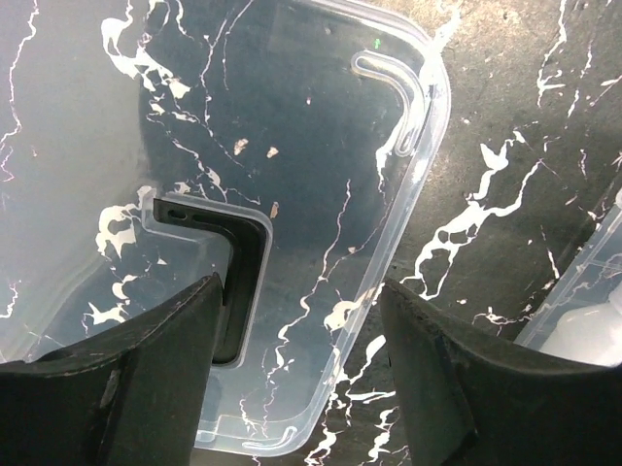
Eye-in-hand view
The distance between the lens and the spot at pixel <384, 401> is 217 mm.
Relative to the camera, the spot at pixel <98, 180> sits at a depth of 146 mm.
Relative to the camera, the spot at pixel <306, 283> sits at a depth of 172 mm.
